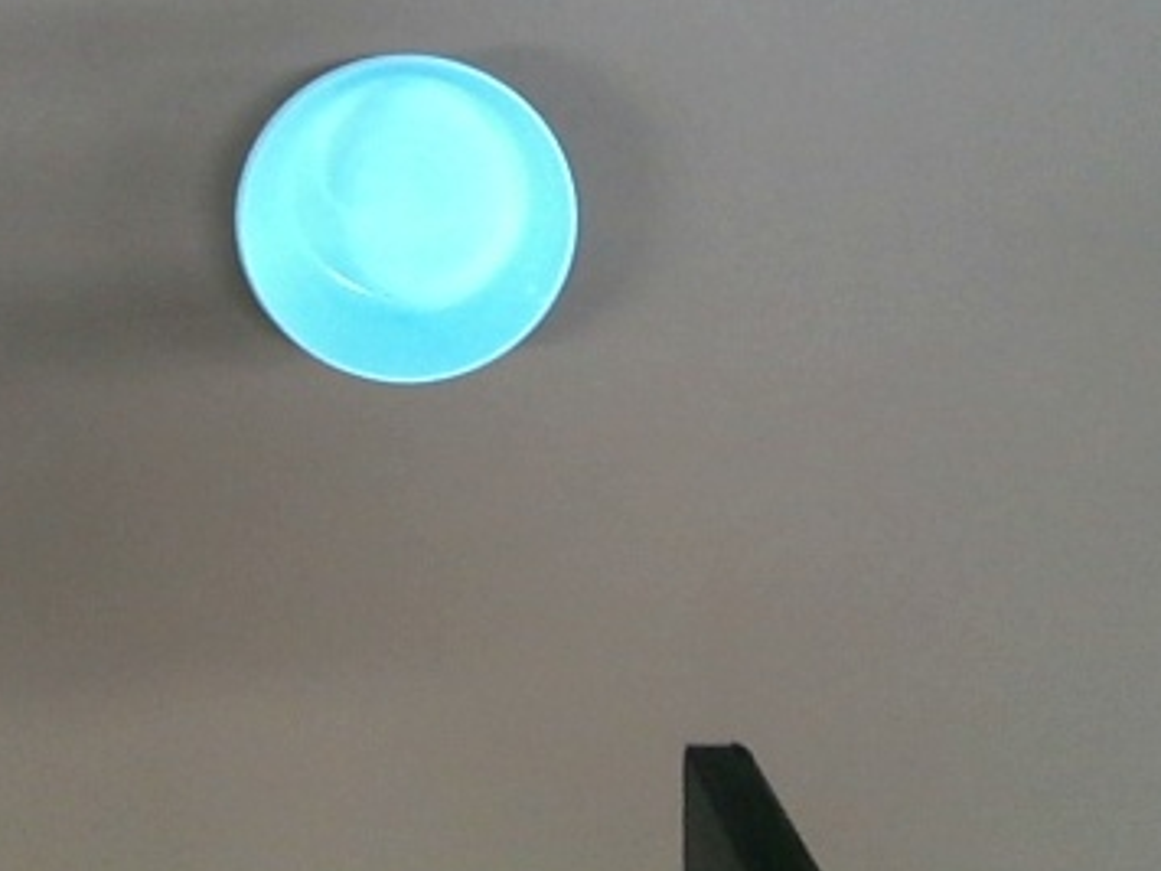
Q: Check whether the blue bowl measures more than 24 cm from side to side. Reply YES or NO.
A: NO
